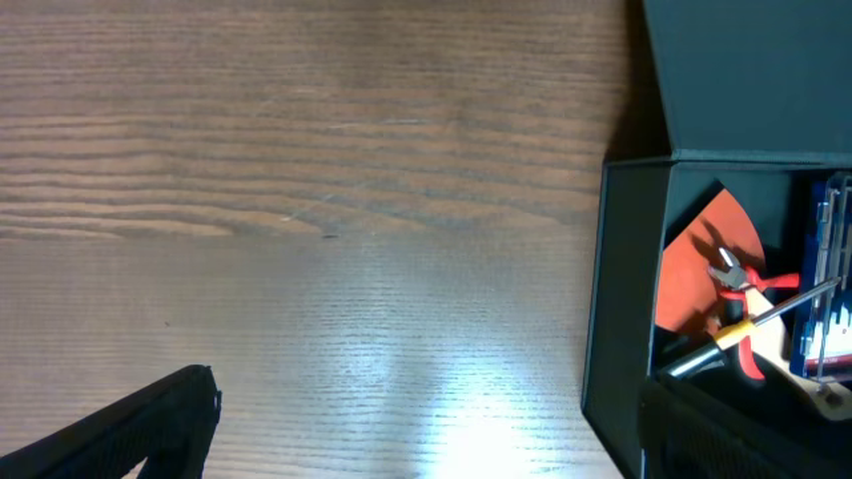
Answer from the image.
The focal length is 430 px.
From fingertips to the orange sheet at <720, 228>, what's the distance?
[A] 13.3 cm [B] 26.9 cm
B
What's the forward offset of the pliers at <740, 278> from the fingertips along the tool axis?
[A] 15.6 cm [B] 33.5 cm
A
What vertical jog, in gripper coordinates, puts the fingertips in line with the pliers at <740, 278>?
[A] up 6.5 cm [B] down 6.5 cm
B
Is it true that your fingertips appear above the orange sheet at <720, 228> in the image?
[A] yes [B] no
B
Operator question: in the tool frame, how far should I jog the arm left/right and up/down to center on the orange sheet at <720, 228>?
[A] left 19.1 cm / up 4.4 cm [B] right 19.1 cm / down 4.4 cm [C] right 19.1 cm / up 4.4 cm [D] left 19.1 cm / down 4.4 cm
B
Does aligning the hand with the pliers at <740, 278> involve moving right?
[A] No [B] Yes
B
